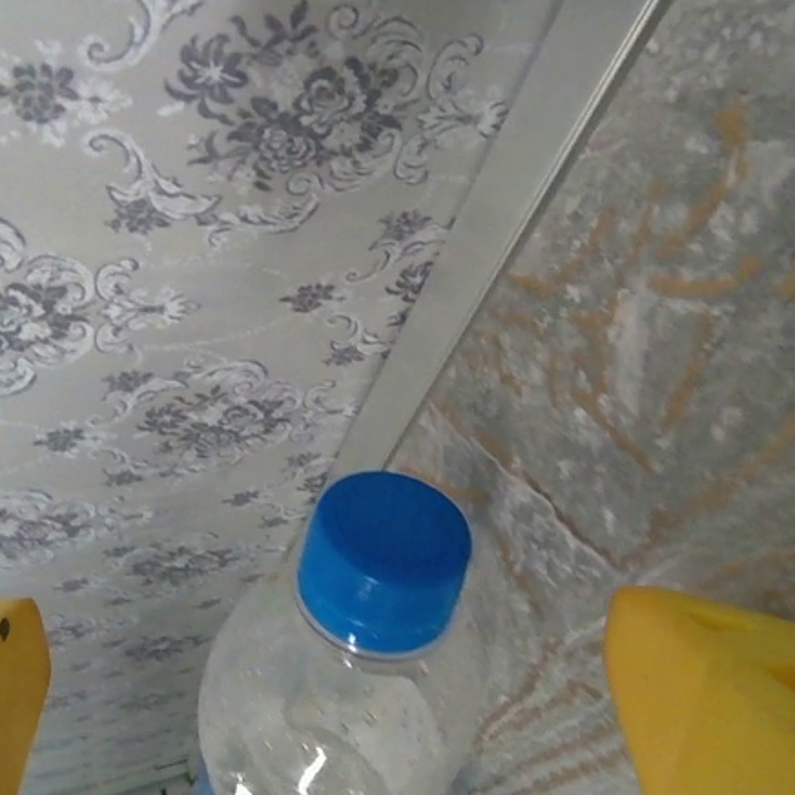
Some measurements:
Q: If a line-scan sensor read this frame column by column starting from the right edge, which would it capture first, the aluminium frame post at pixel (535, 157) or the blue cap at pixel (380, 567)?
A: The aluminium frame post
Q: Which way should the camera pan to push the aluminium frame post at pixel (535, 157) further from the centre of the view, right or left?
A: Left
